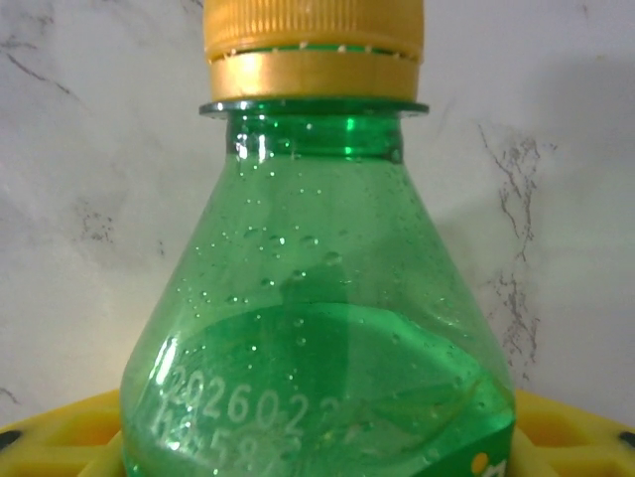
Which is at less depth: the spot at pixel (611,275) or the spot at pixel (332,224)?
spot at pixel (332,224)
What is the true 3D distance from the spot at pixel (611,275) to the spot at pixel (622,143)? Report lengths in meters. Number only.
0.038
I want to know how far the spot at pixel (517,302) is from the camera. Report lengths in meters. Number only.
0.111
Distance from camera to the spot at pixel (176,161): does it exceed 0.06 meters? Yes or no?
yes
How far into the scene is the spot at pixel (622,143), counting from the camera? Report lengths in meters. Number only.
0.103
Please tell me the depth of the spot at pixel (65,218) as seen from the camera. Report lengths in meters. Number only.
0.083
